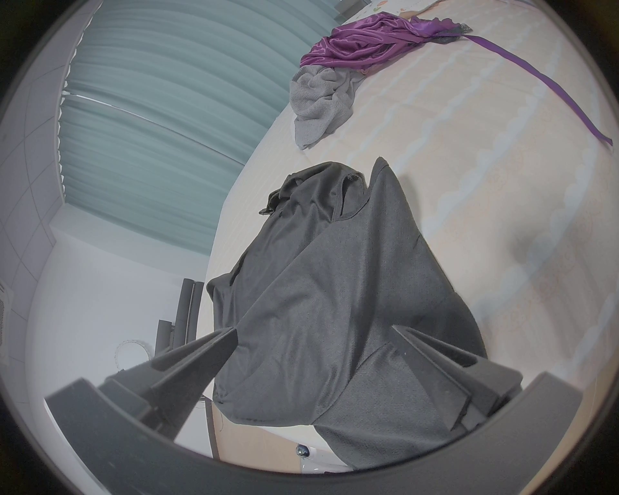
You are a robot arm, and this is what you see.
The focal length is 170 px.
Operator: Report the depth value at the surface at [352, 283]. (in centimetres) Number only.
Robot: 15.7
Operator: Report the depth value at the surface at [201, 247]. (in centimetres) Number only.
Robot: 225.1
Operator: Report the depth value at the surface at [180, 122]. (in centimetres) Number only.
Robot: 101.6
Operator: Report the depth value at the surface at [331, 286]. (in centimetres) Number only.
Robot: 17.7
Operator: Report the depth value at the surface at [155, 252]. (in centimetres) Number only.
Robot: 179.4
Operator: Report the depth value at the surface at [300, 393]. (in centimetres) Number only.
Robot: 15.4
